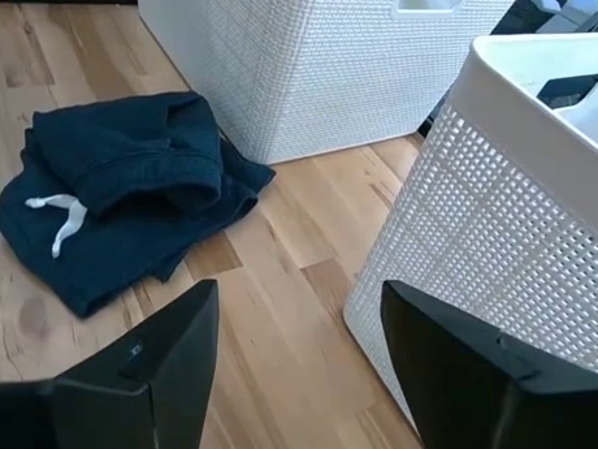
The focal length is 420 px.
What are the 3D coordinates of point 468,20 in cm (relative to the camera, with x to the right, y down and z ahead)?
(16.6, -20.1, 42.6)

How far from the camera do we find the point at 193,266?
1.091ft

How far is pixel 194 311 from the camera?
0.08m

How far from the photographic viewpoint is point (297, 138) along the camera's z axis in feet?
1.38

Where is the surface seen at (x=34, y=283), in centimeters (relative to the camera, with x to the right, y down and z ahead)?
(-18.7, 4.1, 28.2)

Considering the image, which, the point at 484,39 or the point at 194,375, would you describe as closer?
the point at 194,375

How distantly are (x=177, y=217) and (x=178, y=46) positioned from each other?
0.25 m

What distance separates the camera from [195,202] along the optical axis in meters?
0.33

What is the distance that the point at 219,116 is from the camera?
0.44 meters

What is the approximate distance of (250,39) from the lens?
0.34 m

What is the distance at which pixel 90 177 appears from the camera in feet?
0.98

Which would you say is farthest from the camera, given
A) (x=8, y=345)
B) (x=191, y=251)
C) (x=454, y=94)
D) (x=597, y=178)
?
(x=191, y=251)

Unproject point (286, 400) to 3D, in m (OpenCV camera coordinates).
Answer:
(-0.009, 0.119, 0.284)

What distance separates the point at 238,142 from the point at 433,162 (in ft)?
0.80

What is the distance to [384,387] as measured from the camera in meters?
0.31

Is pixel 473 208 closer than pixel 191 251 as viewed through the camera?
Yes

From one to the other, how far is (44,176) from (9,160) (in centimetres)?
6.8

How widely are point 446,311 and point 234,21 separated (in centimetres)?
33.9

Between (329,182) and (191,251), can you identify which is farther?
(329,182)

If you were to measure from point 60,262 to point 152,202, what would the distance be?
0.08 metres

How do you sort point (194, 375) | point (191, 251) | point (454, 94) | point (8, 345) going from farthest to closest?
point (191, 251), point (8, 345), point (454, 94), point (194, 375)

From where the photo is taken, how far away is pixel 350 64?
37.7 cm

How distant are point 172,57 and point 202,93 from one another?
0.09 meters
